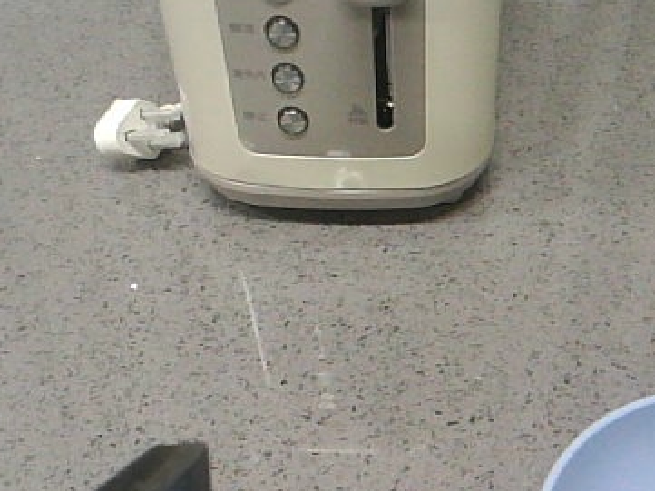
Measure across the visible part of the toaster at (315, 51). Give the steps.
Real size ~ 13.9 cm
Edges: (171, 51), (496, 51)
Apparent size = 496 - 171 = 325 px
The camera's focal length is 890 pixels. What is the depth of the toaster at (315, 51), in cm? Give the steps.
Distance = focal length * real size / apparent size = 890 * 13.9 / 325 = 38.1 cm
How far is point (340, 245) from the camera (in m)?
0.42
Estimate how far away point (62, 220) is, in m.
0.44
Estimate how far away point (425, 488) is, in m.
0.33
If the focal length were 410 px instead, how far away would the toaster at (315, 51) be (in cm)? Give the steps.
Distance = focal length * real size / apparent size = 410 * 13.9 / 325 = 17.5 cm
